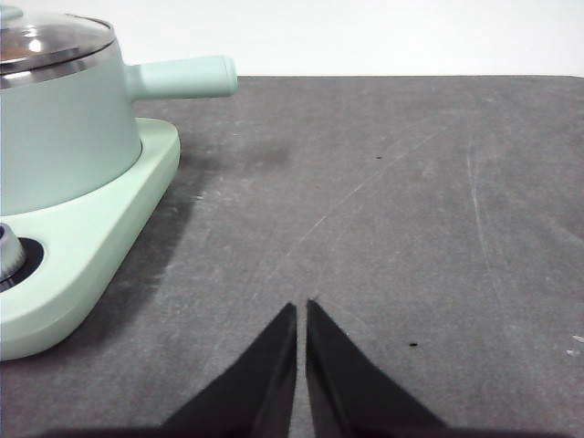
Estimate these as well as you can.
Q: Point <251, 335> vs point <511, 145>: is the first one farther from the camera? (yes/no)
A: No.
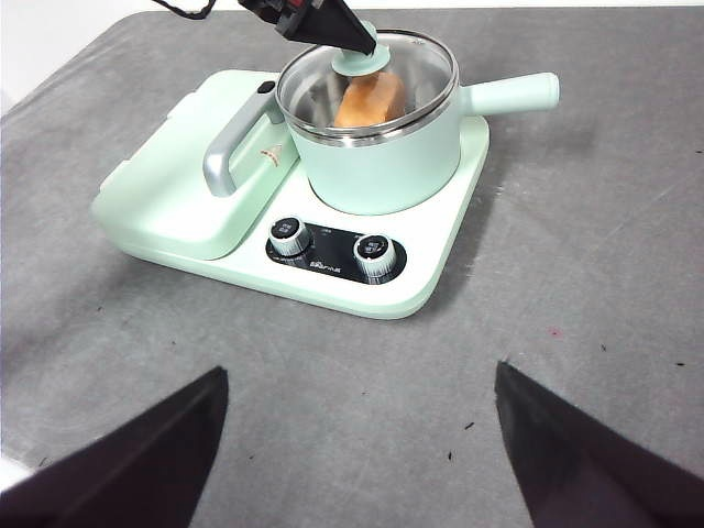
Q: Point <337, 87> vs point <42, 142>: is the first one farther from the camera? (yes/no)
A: No.
